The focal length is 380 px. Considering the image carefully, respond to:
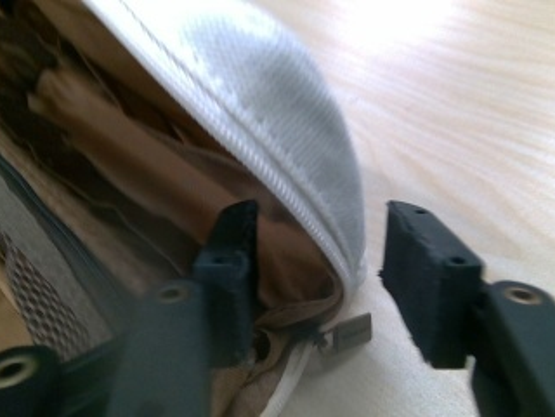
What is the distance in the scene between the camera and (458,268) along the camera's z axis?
0.07m

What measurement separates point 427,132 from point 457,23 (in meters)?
0.11

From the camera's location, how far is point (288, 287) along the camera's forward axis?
0.13m

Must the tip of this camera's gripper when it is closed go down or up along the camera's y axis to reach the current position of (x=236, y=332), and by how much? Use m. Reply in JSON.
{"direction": "down", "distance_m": 0.018}

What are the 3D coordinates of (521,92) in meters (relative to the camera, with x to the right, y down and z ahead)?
(0.136, -0.065, 0.205)

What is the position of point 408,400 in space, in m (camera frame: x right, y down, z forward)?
(0.045, 0.065, 0.127)

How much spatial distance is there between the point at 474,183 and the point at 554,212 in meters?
0.04

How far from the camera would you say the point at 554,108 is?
0.20 metres

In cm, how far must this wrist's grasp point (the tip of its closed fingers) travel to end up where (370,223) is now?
6.2

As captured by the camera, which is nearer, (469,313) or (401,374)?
(469,313)

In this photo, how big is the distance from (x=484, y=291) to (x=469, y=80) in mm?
186

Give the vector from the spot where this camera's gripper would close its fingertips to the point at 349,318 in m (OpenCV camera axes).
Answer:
(0.015, 0.035, 0.030)

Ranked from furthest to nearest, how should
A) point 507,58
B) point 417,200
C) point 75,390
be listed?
1. point 507,58
2. point 417,200
3. point 75,390

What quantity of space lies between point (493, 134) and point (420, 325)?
149 mm

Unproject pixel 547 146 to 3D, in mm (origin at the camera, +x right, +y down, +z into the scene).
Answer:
(134, -31, 182)

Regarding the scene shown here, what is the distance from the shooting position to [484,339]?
0.07 meters

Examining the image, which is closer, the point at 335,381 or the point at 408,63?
the point at 335,381

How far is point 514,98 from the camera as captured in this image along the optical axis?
20.4cm

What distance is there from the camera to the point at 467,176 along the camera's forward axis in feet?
0.58

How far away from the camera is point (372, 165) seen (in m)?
0.18

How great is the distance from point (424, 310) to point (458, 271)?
0.01 metres

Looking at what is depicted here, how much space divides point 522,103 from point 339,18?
0.13m

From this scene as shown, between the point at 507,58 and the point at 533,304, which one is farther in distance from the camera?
the point at 507,58

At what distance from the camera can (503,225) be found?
16.0 cm

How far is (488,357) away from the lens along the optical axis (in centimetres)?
6.6

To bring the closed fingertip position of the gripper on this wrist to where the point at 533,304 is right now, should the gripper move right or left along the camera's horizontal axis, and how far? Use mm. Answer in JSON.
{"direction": "right", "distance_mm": 32}

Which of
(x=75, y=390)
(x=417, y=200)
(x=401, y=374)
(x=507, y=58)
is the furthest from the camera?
(x=507, y=58)
